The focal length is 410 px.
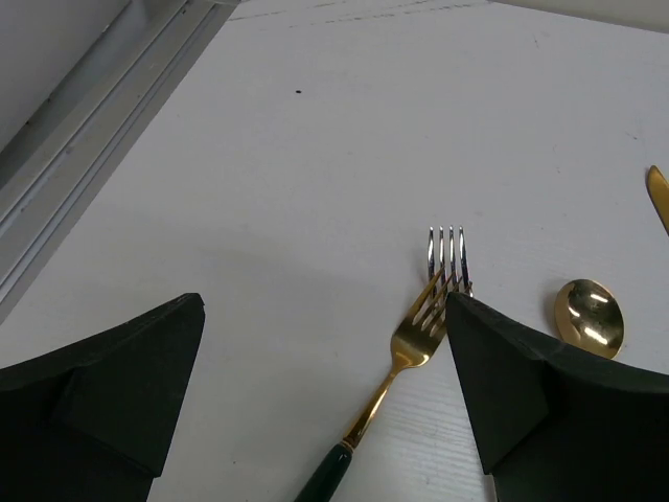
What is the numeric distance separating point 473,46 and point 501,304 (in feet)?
0.885

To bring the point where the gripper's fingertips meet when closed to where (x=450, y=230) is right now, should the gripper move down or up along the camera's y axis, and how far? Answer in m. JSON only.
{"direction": "up", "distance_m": 0.033}

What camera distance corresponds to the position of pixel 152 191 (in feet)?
0.881

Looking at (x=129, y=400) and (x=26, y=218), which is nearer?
(x=129, y=400)

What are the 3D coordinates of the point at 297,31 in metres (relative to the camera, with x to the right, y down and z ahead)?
(-0.037, -0.209, 0.378)

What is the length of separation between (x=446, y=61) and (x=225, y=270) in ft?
0.909

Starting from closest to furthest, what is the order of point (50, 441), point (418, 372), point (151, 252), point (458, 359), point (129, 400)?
point (50, 441), point (129, 400), point (458, 359), point (418, 372), point (151, 252)

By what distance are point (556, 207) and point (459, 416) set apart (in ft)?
0.539

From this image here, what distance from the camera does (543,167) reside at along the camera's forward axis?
0.300 m

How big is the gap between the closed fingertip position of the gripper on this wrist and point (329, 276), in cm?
9.2

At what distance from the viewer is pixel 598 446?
2.50 inches

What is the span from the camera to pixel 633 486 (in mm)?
61

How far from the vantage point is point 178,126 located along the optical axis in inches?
11.92

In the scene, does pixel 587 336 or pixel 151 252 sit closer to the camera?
pixel 587 336

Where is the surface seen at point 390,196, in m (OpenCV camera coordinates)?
(0.036, -0.041, 0.277)

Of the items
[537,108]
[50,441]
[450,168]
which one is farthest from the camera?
[537,108]

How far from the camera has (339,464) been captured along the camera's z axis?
0.185 metres

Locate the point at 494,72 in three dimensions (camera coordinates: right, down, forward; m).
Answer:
(0.140, -0.164, 0.361)

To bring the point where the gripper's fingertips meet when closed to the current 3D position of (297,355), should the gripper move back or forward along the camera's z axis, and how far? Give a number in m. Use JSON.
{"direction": "forward", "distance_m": 0.066}

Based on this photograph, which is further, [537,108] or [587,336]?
[537,108]

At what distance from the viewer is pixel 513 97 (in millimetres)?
343

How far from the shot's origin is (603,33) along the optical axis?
40.7 cm

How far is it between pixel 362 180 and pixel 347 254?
0.062 meters

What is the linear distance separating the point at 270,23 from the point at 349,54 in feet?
0.287

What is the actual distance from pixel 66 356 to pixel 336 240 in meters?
0.180

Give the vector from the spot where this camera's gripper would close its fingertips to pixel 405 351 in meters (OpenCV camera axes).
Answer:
(0.042, 0.035, 0.069)

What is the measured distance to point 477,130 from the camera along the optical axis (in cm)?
31.8
